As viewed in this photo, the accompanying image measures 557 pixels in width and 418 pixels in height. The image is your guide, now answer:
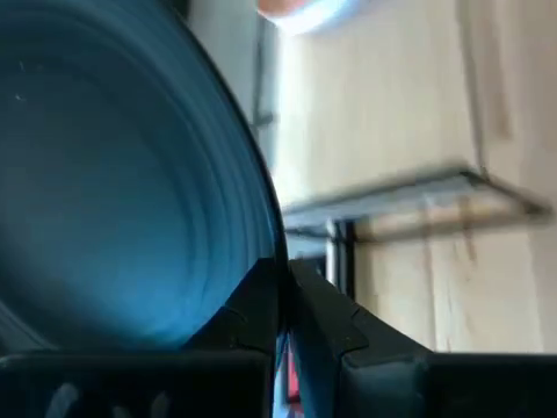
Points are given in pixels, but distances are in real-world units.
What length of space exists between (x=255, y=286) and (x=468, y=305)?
350 millimetres

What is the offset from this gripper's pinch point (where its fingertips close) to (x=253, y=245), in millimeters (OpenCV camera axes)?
(-10, -9, 7)

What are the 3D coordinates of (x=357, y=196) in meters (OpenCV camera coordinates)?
(0.055, -0.009, 0.269)

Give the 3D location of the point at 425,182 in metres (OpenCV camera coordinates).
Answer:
(0.088, -0.016, 0.234)

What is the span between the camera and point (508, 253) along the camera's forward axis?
35.6 cm

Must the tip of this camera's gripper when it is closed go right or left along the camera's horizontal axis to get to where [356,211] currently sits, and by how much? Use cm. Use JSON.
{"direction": "right", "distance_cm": 6.1}

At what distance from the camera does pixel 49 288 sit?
0.160 meters

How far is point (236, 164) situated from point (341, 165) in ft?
0.759

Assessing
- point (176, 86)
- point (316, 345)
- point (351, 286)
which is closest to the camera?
point (316, 345)

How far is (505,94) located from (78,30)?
0.403 meters

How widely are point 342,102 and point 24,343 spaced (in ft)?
0.981

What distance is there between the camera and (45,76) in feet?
0.418

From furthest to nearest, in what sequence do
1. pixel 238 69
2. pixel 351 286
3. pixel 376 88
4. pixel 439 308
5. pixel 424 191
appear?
pixel 238 69
pixel 351 286
pixel 439 308
pixel 376 88
pixel 424 191

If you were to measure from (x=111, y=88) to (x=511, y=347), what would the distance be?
0.374m

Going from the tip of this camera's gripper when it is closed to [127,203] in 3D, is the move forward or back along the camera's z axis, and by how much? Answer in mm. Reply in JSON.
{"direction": "forward", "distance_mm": 31}

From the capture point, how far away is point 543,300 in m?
0.330

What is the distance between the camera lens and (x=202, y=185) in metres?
0.125

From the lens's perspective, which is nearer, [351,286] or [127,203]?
[127,203]

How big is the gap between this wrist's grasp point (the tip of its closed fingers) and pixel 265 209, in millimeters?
21

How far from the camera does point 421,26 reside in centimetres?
30.0

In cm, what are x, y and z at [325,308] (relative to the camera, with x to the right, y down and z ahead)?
(0.9, 2.0, 7.5)

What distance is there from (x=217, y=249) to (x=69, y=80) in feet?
0.259

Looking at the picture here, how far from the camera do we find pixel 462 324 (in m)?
0.372

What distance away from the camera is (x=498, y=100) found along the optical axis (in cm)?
39.3

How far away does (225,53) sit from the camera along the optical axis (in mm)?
2797

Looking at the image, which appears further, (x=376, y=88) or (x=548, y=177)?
(x=548, y=177)

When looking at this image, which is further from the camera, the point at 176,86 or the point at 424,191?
the point at 424,191
